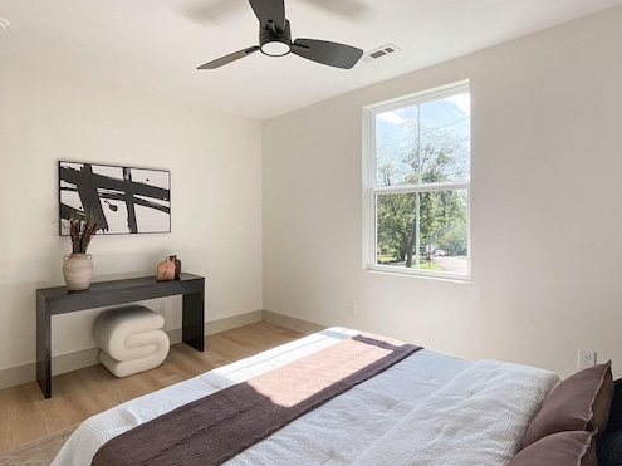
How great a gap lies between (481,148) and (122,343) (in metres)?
3.30

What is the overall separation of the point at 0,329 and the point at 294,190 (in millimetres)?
2950

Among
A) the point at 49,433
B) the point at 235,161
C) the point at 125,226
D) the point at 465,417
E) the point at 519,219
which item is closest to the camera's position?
the point at 465,417

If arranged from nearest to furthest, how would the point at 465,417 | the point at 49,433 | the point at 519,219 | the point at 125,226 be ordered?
1. the point at 465,417
2. the point at 49,433
3. the point at 519,219
4. the point at 125,226

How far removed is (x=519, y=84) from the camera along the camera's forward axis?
102 inches

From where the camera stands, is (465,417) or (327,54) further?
(327,54)

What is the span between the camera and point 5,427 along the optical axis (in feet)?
7.23

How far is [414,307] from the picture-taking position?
10.3ft

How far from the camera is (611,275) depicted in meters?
2.21

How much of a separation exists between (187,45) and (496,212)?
262 cm

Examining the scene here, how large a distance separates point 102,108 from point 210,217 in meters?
1.46

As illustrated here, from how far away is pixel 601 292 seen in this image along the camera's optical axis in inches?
88.6

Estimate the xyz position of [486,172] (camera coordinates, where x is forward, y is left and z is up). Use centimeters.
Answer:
(273, -136, 46)

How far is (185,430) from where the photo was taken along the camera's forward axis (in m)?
1.18

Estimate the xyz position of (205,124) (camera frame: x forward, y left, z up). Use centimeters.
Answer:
(402, 119, 121)

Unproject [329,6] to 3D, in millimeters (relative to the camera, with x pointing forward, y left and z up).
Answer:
(2176, -113, 1357)

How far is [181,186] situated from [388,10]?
260 centimetres

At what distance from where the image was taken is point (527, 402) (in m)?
1.27

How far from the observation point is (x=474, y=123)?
2788mm

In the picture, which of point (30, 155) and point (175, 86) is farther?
point (175, 86)

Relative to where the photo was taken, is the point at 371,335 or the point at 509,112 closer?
the point at 371,335

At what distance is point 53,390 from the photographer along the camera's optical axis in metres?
2.70

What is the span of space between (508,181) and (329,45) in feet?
5.33
